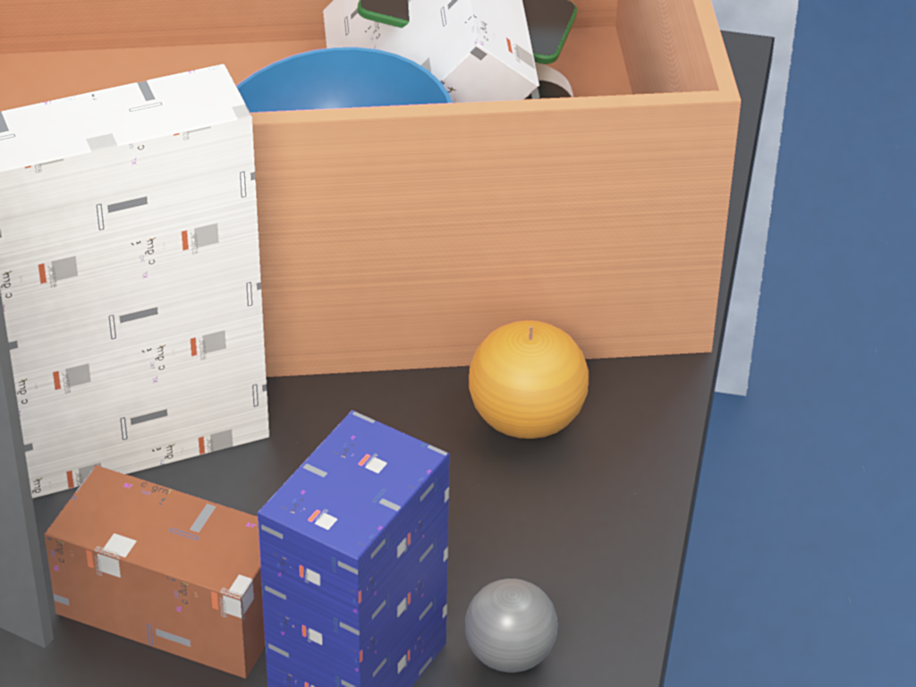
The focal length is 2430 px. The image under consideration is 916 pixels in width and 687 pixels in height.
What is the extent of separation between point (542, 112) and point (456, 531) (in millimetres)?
276

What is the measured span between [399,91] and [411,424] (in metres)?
0.252

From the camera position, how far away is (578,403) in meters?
1.614

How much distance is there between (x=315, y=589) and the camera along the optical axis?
1372 millimetres

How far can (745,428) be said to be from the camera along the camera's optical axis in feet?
8.459

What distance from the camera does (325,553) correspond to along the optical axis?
1.346 m

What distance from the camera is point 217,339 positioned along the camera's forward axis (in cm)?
156.2

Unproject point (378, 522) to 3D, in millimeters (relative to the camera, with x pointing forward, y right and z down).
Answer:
(1352, -44, 100)

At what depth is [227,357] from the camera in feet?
5.170

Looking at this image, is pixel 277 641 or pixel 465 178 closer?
pixel 277 641

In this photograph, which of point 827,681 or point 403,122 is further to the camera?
point 827,681

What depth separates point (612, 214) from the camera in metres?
1.612

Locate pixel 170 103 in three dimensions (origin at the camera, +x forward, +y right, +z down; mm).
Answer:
(1461, -173, -144)

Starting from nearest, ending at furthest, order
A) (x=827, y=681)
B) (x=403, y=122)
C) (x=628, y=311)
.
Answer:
(x=403, y=122) < (x=628, y=311) < (x=827, y=681)

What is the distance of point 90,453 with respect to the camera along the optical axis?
158.7 cm

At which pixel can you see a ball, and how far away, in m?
[511, 625], 1.455 m

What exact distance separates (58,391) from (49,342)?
43mm

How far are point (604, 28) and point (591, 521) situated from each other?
548mm
